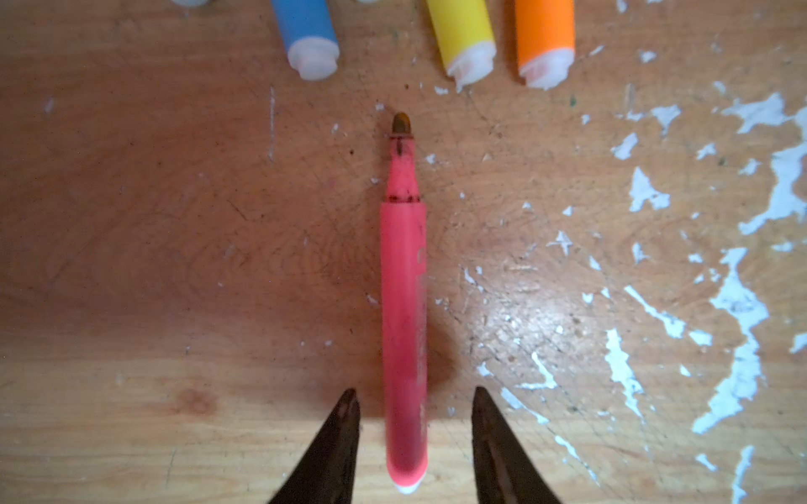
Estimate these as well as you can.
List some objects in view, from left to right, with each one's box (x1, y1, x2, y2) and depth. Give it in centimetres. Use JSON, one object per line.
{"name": "blue marker", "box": [272, 0, 340, 81], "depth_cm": 7.9}
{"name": "red marker", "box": [381, 113, 427, 494], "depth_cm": 8.7}
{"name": "yellow marker", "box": [427, 0, 496, 87], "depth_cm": 8.0}
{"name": "orange marker", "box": [515, 0, 575, 90], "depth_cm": 8.0}

